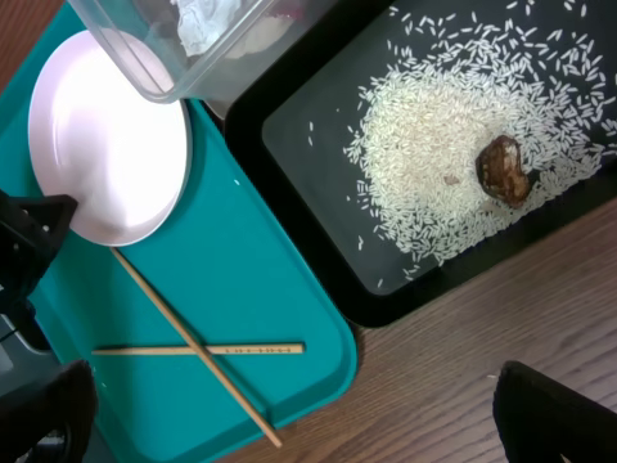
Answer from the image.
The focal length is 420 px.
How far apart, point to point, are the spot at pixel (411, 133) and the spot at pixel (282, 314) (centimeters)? 17.5
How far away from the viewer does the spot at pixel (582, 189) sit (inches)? 10.2
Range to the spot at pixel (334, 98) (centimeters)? 30.4
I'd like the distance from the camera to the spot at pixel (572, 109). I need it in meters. 0.256
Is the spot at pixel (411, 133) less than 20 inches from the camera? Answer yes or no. yes
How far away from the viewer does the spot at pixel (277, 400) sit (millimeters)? 364
